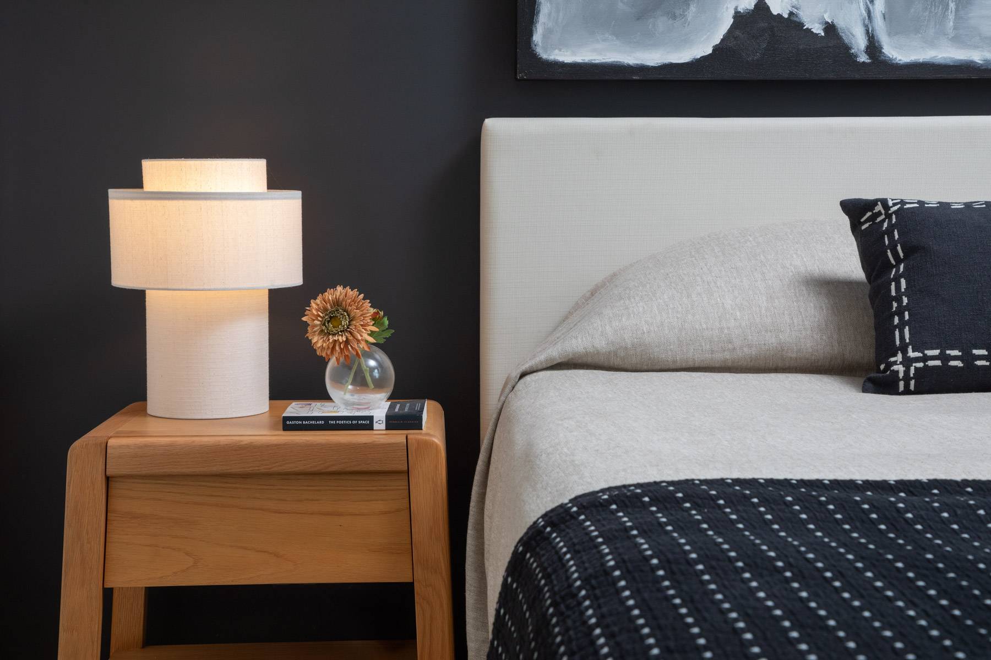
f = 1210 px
**Question:** Under 2 ft from the camera, the white lamp shade seen at x=205, y=229? Yes or no?
**Answer:** no

**Question:** depth from camera for the lower tier of lamp shade seen at x=207, y=353
I need it in feet. Digits only.
**Answer:** 5.6

**Question:** i need the depth for the nightstand drawer front
I need it in feet. Digits only.
**Answer:** 5.4

**Question:** What's the distance from my viewpoint to the table lamp, in feet? Digits only.
**Answer:** 5.5

